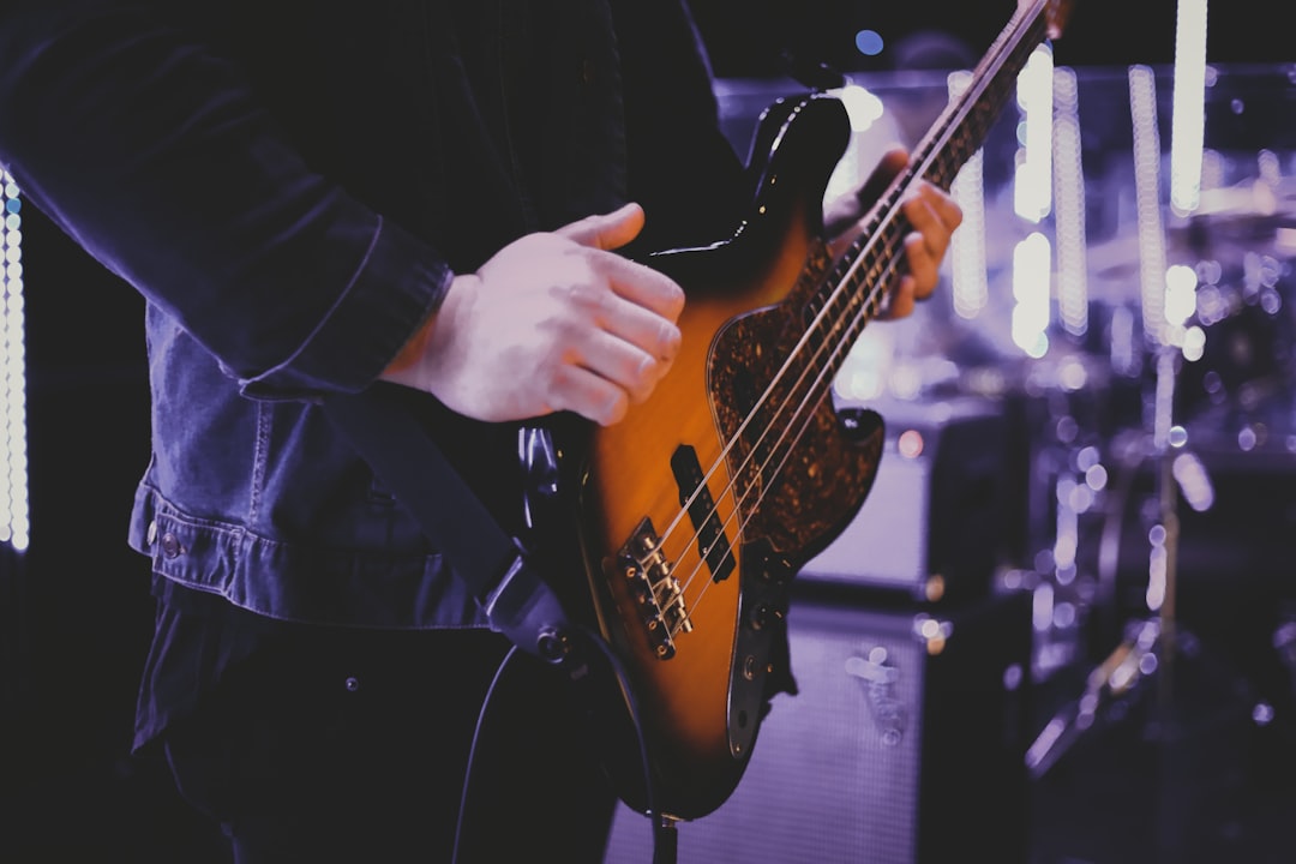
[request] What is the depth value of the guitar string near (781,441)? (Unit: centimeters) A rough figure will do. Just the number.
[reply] 101
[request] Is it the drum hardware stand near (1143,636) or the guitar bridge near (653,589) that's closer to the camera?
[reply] guitar bridge
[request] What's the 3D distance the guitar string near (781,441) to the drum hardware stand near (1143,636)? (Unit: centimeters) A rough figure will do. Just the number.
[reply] 196
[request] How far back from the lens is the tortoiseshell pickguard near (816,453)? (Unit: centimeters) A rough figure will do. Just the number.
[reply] 106
